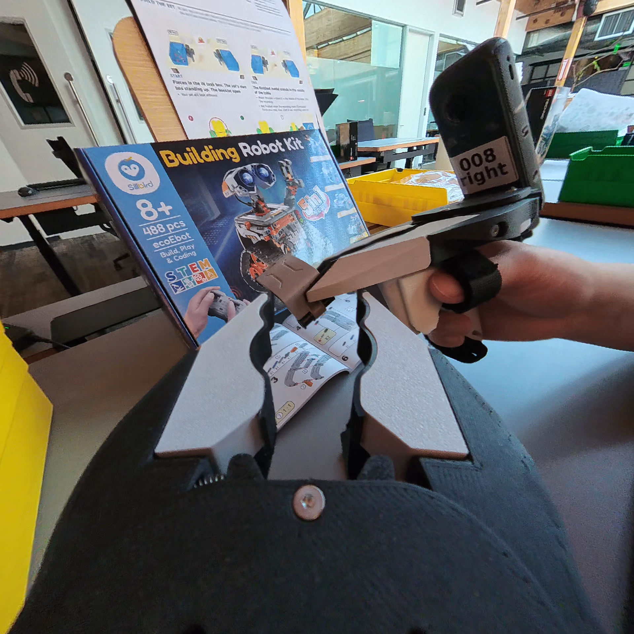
<question>Along the viewing direction, how far away is the box near [205, 223]? Round it. Write numbers in words.</question>
<answer>twelve inches</answer>
<question>From this vantage point, how far off is the booklet near [308, 363]? Round it. Write numbers in words.</question>
<answer>eleven inches</answer>
<question>Using depth, how far is point [251, 92] from the box near [205, 223]? Round it. Write numbers in words.</question>
<answer>eleven inches</answer>
